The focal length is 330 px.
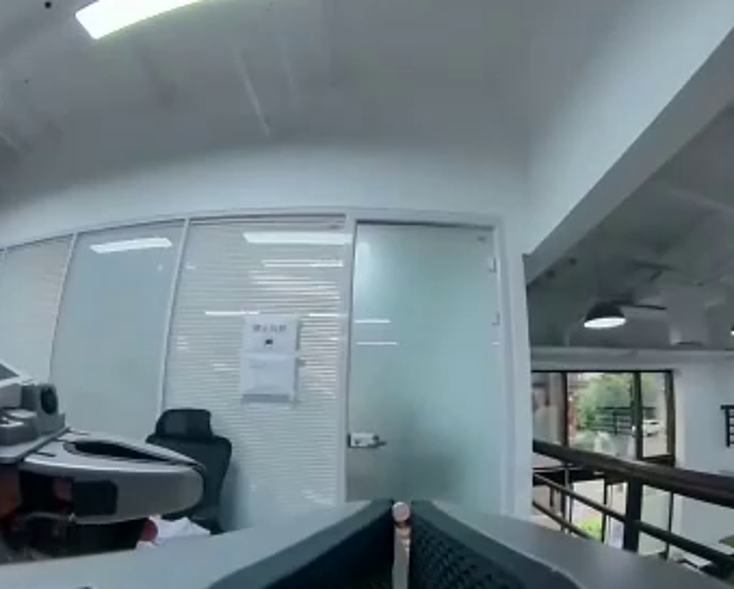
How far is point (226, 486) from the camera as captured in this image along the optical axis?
1663 mm

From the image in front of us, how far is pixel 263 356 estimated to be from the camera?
6.152 ft

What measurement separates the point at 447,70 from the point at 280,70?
1.28 m

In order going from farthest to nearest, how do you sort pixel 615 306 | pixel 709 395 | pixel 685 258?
1. pixel 709 395
2. pixel 685 258
3. pixel 615 306

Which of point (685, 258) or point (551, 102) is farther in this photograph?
point (685, 258)

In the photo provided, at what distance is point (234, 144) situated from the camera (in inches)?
94.25

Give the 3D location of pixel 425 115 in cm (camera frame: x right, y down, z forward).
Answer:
(40.4, -134.4, 233.0)

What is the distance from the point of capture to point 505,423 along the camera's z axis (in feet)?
5.36

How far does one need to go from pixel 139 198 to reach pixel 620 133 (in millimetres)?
3028

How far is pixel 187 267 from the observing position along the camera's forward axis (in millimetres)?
2102

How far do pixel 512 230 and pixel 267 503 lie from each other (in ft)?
7.32

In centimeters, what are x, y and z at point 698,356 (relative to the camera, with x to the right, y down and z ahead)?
(635.5, 94.2, 439.0)

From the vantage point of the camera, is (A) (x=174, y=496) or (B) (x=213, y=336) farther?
(B) (x=213, y=336)

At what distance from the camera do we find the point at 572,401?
15.640 ft

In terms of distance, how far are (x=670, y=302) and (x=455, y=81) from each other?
370.9cm

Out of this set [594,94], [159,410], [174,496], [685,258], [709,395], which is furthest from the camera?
[709,395]

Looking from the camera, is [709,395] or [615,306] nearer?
[615,306]

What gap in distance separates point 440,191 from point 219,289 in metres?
1.54

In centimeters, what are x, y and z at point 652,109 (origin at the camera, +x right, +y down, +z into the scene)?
(94.0, -68.7, 82.9)

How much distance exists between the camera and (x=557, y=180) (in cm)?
158.8

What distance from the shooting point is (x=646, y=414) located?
14.969 ft

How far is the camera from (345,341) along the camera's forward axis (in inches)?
73.47

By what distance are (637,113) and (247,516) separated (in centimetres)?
267.2
